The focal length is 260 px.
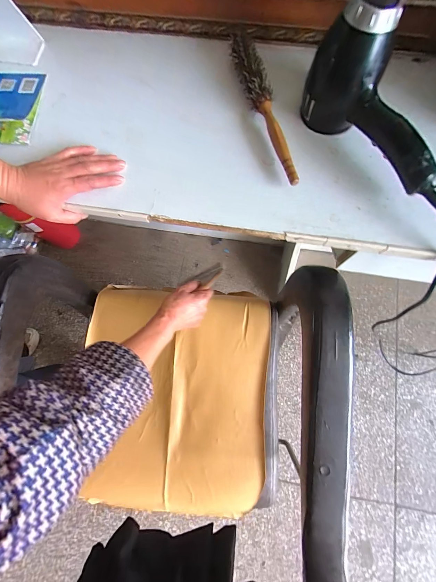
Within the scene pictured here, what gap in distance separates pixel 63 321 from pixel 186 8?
3.492ft

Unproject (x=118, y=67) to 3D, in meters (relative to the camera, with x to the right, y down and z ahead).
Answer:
(-0.167, -0.374, 0.434)

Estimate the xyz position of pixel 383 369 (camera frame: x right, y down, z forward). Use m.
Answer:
(0.644, 0.306, 1.016)

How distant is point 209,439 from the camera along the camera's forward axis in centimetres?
55.8

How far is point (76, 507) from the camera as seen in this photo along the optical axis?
916 mm

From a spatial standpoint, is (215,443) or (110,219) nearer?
(215,443)

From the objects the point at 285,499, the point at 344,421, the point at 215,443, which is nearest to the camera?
the point at 344,421

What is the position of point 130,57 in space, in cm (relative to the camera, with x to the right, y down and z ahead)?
(-14.8, -39.1, 43.4)

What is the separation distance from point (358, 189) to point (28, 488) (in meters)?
0.466

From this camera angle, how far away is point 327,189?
36.1 cm

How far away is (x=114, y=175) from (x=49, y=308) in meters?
0.926

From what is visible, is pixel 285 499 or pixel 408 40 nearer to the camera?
pixel 408 40

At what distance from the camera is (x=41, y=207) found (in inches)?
13.80

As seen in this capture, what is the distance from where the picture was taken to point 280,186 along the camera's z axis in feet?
1.209

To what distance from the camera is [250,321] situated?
1.997ft

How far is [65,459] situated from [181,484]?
1.405 feet

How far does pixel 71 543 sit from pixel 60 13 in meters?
1.439

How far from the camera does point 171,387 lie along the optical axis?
0.585 m

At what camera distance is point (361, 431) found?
3.174ft

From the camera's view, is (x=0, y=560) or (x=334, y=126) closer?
(x=0, y=560)

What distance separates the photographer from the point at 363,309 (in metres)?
1.075

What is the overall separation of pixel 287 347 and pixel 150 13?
993mm

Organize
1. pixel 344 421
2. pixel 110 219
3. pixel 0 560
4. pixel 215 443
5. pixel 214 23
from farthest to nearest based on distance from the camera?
1. pixel 110 219
2. pixel 215 443
3. pixel 214 23
4. pixel 344 421
5. pixel 0 560
